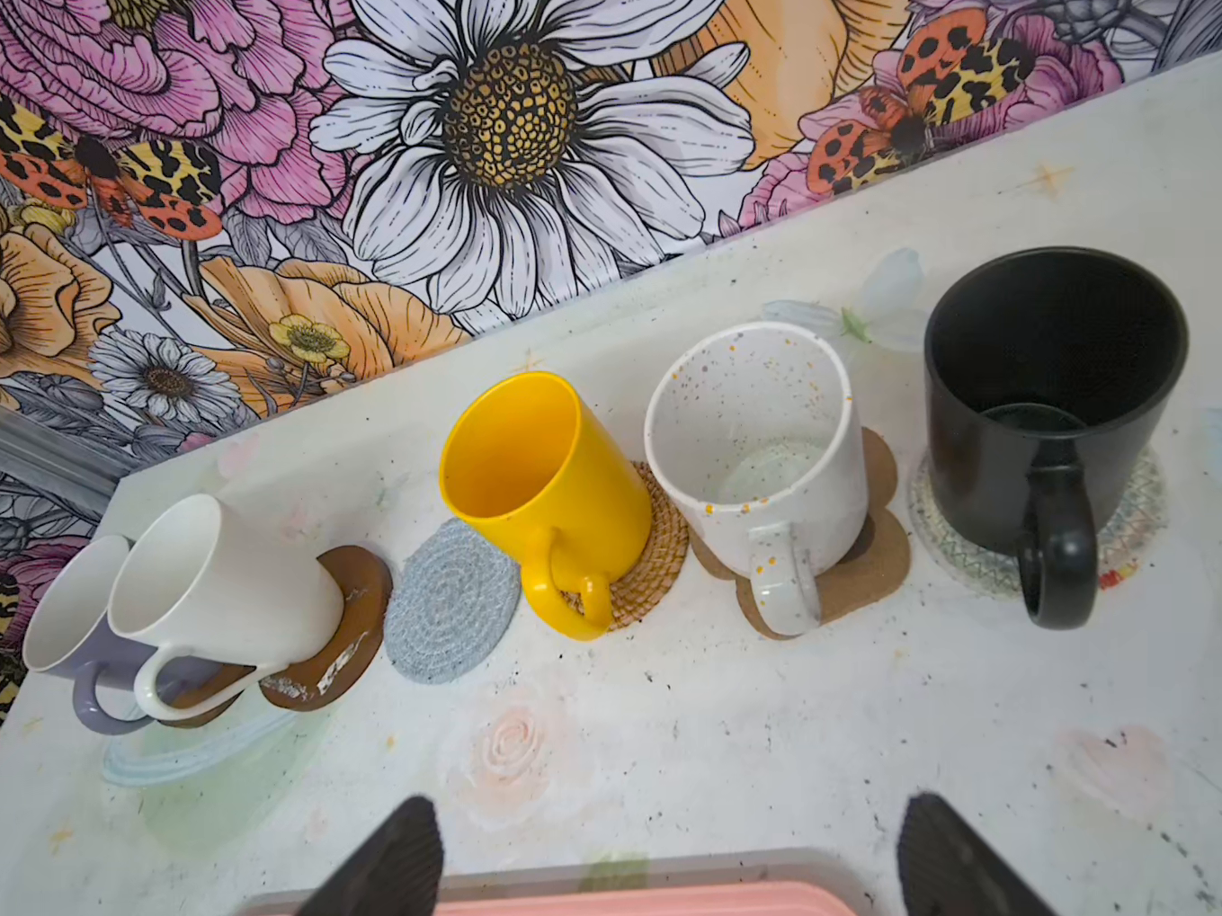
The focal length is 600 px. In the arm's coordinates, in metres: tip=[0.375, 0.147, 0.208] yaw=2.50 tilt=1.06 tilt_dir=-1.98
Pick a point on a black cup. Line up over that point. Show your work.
Black cup: pixel (1055, 333)
Going straight down, the gripper lands at: (847, 859)
Error right in the image: about 0.122 m
Error up in the image: about 0.174 m
Image right, in the arm's axes = (cos(yaw), sin(yaw)) = (cos(2.50), sin(2.50)) = (-0.801, 0.598)
Image up, in the arm's axes = (-sin(yaw), cos(yaw)) = (-0.598, -0.801)
Move = error right * image right + error up * image up = 0.122 * (-0.801, 0.598) + 0.174 * (-0.598, -0.801) = (-0.202, -0.066) m
New position = tip + move = (0.375, 0.147) + (-0.202, -0.066) = (0.173, 0.081) m
Distance to move = sqrt((-0.202)^2 + (-0.066)^2) = 0.213 m
Lined up before the move (within 0.02 m)? 0.213 >= 0.02, so no
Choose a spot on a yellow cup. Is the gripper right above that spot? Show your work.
Yellow cup: pixel (545, 494)
Going straight down, the gripper lands at: (847, 859)
Error right in the image: about -0.099 m
Error up in the image: about 0.133 m
Image right, in the arm's axes = (cos(yaw), sin(yaw)) = (cos(2.50), sin(2.50)) = (-0.801, 0.598)
Image up, in the arm's axes = (-sin(yaw), cos(yaw)) = (-0.598, -0.801)
Move = error right * image right + error up * image up = -0.099 * (-0.801, 0.598) + 0.133 * (-0.598, -0.801) = (0.000, -0.166) m
New position = tip + move = (0.375, 0.147) + (0.000, -0.166) = (0.375, -0.019) m
Distance to move = sqrt(0.000^2 + (-0.166)^2) = 0.166 m
Lined up (within 0.02 m)? 0.166 >= 0.02, so no
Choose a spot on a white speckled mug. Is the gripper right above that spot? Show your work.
White speckled mug: pixel (754, 454)
Going straight down, the gripper lands at: (847, 859)
Error right in the image: about -0.020 m
Error up in the image: about 0.185 m
Image right, in the arm's axes = (cos(yaw), sin(yaw)) = (cos(2.50), sin(2.50)) = (-0.801, 0.598)
Image up, in the arm's axes = (-sin(yaw), cos(yaw)) = (-0.598, -0.801)
Move = error right * image right + error up * image up = -0.020 * (-0.801, 0.598) + 0.185 * (-0.598, -0.801) = (-0.095, -0.160) m
New position = tip + move = (0.375, 0.147) + (-0.095, -0.160) = (0.280, -0.013) m
Distance to move = sqrt((-0.095)^2 + (-0.160)^2) = 0.186 m
Lined up (within 0.02 m)? 0.186 >= 0.02, so no
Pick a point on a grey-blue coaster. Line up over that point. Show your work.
Grey-blue coaster: pixel (455, 596)
Going straight down, the gripper lands at: (847, 859)
Error right in the image: about -0.227 m
Error up in the image: about 0.141 m
Image right, in the arm's axes = (cos(yaw), sin(yaw)) = (cos(2.50), sin(2.50)) = (-0.801, 0.598)
Image up, in the arm's axes = (-sin(yaw), cos(yaw)) = (-0.598, -0.801)
Move = error right * image right + error up * image up = -0.227 * (-0.801, 0.598) + 0.141 * (-0.598, -0.801) = (0.098, -0.249) m
New position = tip + move = (0.375, 0.147) + (0.098, -0.249) = (0.473, -0.102) m
Distance to move = sqrt(0.098^2 + (-0.249)^2) = 0.268 m
Lined up before the move (within 0.02 m)? 0.268 >= 0.02, so no
